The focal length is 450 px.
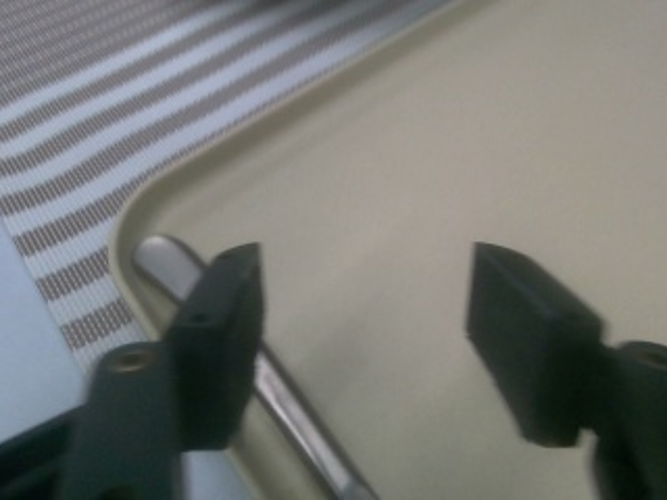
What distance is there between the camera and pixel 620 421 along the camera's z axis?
6.4cm

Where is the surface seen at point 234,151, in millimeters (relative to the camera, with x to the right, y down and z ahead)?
(-40, -40, 180)

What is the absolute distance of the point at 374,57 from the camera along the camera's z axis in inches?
8.00

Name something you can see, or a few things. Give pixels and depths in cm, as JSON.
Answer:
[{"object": "metal utensil", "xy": [282, 392], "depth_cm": 14.2}]

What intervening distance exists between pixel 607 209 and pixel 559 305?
0.12 m

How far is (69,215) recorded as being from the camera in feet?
0.57

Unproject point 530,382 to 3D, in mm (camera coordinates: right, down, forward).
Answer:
(33, 22, 77)

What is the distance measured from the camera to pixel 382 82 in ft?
0.68

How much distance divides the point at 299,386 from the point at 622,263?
0.12m

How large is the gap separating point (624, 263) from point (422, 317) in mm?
78

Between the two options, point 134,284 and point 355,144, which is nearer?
point 134,284

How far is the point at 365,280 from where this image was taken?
161mm

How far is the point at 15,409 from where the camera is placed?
0.460ft

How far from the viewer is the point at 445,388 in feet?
0.47

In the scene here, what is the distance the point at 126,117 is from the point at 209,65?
0.156ft

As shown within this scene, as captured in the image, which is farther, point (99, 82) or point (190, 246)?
point (99, 82)

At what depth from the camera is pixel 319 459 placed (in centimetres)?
13.3

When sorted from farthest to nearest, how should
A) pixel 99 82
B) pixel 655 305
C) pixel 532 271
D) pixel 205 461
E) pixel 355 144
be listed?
pixel 99 82 > pixel 355 144 > pixel 655 305 > pixel 205 461 > pixel 532 271
